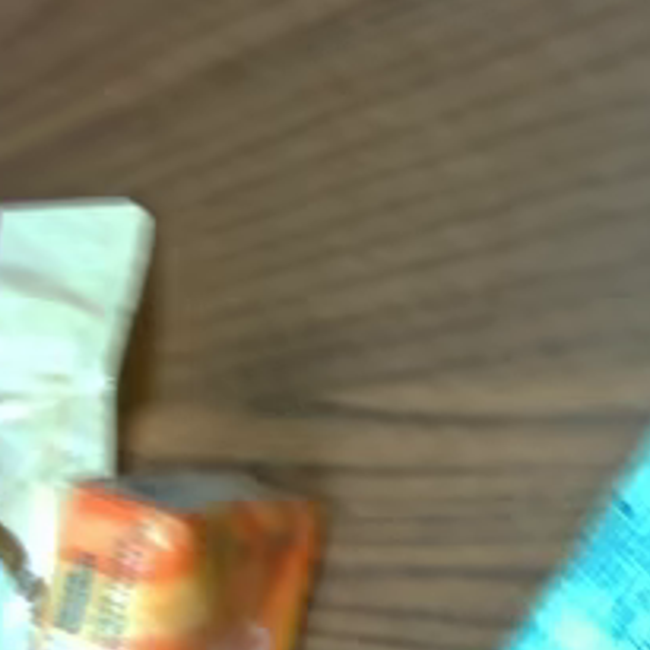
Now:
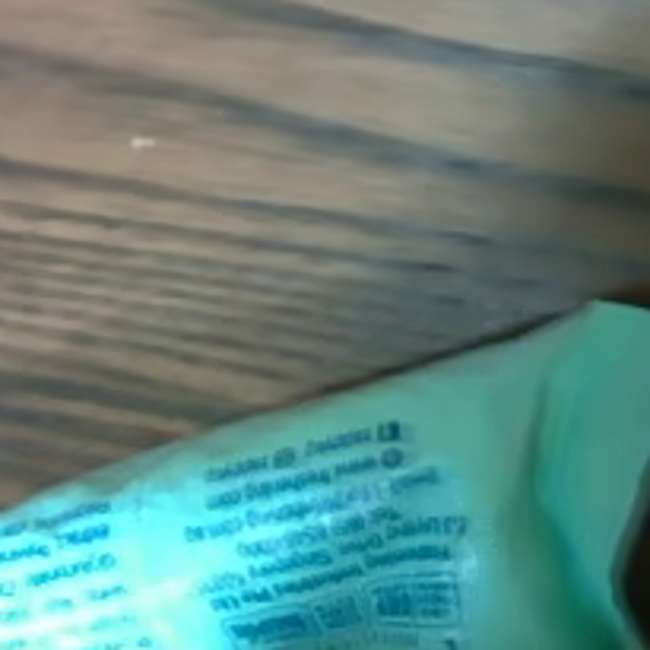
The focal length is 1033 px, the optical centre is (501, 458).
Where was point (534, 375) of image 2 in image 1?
out of view
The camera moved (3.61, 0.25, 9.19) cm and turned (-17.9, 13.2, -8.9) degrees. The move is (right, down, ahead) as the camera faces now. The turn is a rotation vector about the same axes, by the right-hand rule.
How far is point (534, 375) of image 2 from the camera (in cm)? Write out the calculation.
Same point in image 1: out of view, so can't triangulate
Depth by eye ≈ 9.4 cm
